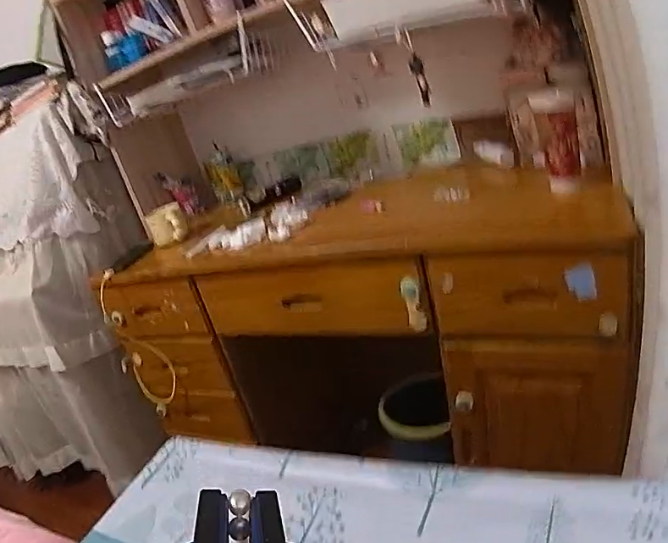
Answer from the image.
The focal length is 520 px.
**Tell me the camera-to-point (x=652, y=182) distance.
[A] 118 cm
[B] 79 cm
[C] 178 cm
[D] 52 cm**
[D] 52 cm

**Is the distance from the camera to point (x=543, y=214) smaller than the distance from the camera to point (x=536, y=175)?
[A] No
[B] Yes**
[B] Yes

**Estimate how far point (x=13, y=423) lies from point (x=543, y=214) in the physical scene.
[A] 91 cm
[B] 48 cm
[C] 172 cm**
[C] 172 cm

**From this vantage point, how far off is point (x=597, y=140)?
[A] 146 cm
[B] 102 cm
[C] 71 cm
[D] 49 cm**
[B] 102 cm

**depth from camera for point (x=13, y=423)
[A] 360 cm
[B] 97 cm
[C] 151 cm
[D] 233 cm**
[C] 151 cm

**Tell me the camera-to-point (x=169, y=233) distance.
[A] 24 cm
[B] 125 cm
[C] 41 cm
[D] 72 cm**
[B] 125 cm

